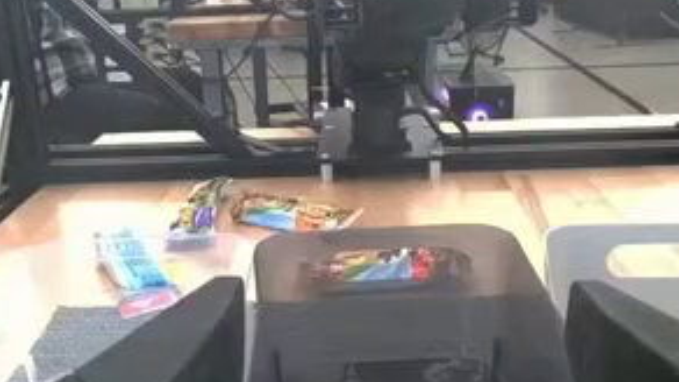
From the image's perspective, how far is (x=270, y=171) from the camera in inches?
30.33

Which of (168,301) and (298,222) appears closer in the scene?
(168,301)

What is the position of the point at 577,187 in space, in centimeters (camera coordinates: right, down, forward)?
(22.5, -0.3, 70.4)

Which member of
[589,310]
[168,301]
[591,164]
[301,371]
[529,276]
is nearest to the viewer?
[589,310]

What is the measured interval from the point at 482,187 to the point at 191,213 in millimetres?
273

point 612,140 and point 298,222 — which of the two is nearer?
point 298,222

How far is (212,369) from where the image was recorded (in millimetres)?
84

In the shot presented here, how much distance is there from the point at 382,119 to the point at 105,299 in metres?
0.340

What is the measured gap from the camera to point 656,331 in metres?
0.086

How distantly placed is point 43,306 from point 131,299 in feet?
0.201

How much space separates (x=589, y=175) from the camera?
0.732 meters

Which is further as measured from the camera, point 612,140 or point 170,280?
point 612,140

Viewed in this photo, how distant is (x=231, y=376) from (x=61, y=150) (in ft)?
2.541

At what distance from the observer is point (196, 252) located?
59.0 centimetres

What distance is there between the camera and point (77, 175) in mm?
776

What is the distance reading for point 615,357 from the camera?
0.299 ft

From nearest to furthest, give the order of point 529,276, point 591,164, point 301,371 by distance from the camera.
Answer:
point 529,276, point 301,371, point 591,164

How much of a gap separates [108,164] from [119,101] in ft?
0.330

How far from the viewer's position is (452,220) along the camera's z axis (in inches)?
25.20

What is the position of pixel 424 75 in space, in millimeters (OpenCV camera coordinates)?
(82, -111, 728)

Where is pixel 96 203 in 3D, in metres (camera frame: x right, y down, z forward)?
(-0.229, 0.012, 0.709)

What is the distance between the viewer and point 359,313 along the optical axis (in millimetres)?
414

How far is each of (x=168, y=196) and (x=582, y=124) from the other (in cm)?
44.8
